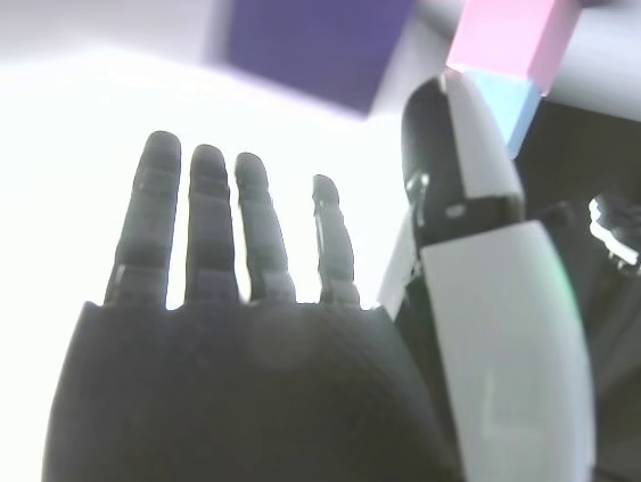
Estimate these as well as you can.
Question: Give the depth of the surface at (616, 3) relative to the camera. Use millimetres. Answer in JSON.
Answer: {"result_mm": 232}

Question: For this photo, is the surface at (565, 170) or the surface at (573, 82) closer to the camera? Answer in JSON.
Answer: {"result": "surface at (573, 82)"}

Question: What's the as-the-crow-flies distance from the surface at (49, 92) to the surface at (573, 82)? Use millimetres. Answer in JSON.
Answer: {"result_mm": 578}

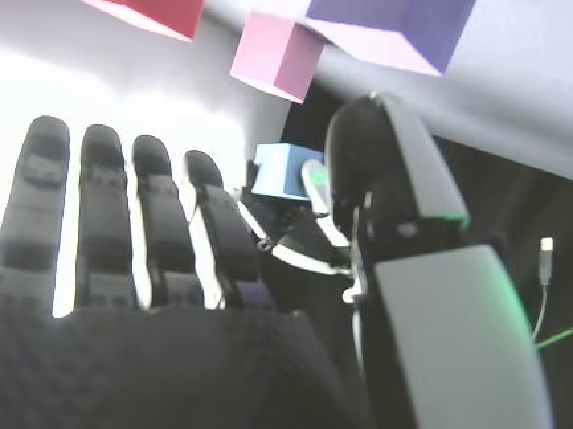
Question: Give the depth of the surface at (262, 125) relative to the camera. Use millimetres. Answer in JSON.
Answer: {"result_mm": 717}

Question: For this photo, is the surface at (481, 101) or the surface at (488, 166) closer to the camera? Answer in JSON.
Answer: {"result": "surface at (481, 101)"}

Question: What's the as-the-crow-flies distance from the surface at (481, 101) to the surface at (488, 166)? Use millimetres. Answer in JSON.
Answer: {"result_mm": 397}

